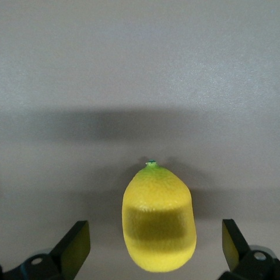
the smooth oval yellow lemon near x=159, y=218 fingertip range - 0.2 inches
